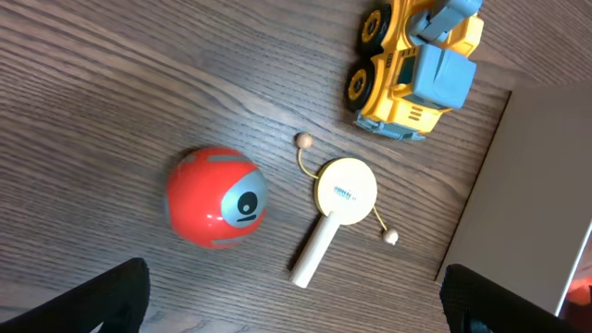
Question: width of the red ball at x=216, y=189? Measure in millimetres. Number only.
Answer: 52

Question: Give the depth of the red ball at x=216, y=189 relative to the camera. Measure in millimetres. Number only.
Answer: 153

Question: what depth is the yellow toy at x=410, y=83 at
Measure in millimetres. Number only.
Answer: 176

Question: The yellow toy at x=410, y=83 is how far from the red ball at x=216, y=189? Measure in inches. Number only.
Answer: 4.9

